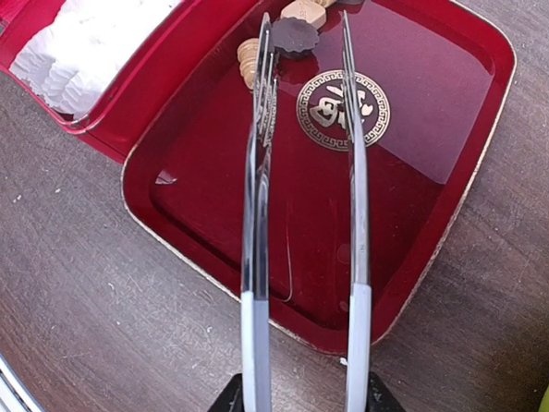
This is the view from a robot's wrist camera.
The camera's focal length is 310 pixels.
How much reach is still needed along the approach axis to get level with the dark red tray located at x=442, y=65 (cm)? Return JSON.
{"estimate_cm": 14.3}

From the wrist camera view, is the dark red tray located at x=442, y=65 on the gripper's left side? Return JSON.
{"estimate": false}

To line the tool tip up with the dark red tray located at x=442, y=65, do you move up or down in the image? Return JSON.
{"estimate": "up"}

